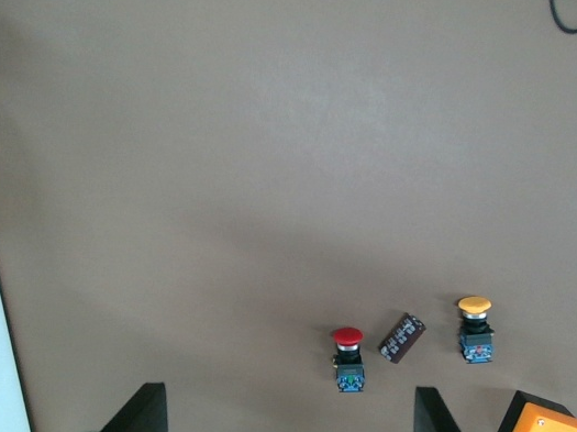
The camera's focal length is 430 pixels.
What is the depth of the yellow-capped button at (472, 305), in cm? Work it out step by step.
True size ~ 4.0 cm
Opposite edges: (457, 305), (491, 305)
Size in pixels = 491 - 457 = 34 px
Depth = focal length * true size / size in pixels = 430 * 4.0 / 34 = 50.6 cm
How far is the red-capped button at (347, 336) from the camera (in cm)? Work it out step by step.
True size ~ 3.6 cm
Opposite edges: (333, 336), (362, 336)
Size in pixels = 362 - 333 = 29 px
Depth = focal length * true size / size in pixels = 430 * 3.6 / 29 = 53.4 cm
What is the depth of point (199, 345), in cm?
58.1
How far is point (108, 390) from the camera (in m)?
0.599
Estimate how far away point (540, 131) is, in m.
0.514
